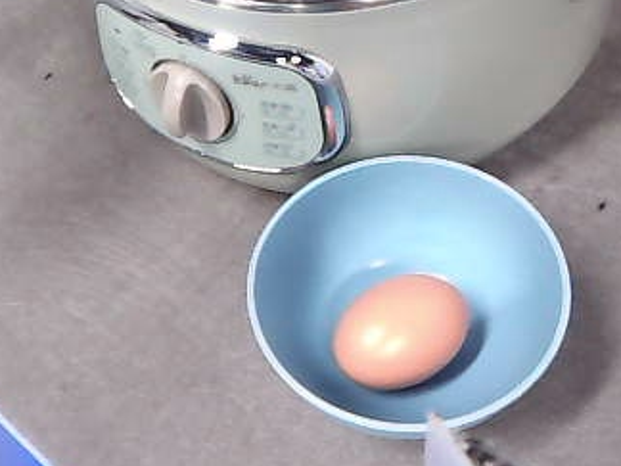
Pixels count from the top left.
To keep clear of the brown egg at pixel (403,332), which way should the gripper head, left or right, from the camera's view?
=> left
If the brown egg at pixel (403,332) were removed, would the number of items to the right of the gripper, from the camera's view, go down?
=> yes
